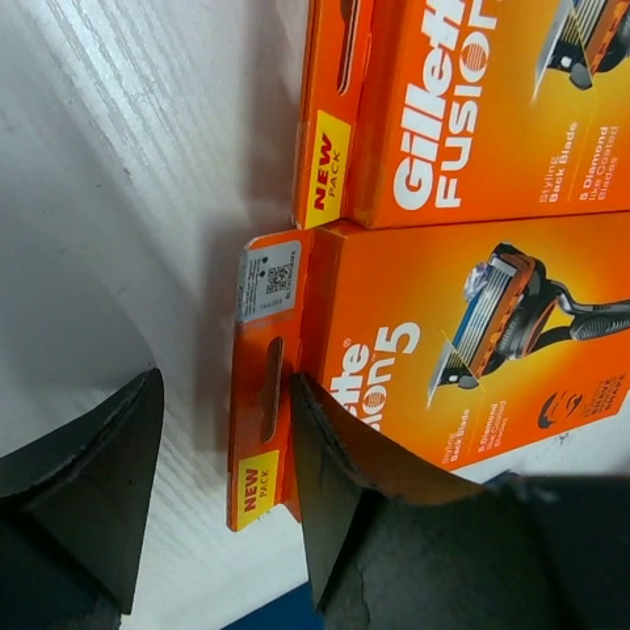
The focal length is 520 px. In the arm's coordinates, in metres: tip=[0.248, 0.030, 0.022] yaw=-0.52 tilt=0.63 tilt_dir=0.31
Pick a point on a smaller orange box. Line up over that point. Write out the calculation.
Smaller orange box: pixel (474, 341)
Going straight down, the gripper lands at: (228, 380)
Offset right in the image ≈ 0.082 m
Offset up in the image ≈ 0.001 m
Image right, in the arm's axes = (cos(yaw), sin(yaw)) = (cos(-0.52), sin(-0.52)) = (0.868, -0.497)
Image up, in the arm's axes = (-sin(yaw), cos(yaw)) = (0.497, 0.868)
Move = offset right × image right + offset up × image up = 0.082 × (0.868, -0.497) + 0.001 × (0.497, 0.868) = (0.072, -0.040) m
Target = tip + move = (0.248, 0.030) + (0.072, -0.040) = (0.320, -0.010) m
Length of the move = √(0.072² + (-0.040)²) = 0.082 m
Lined up before moving (within 0.02 m)? 0.082 ≥ 0.02, so no
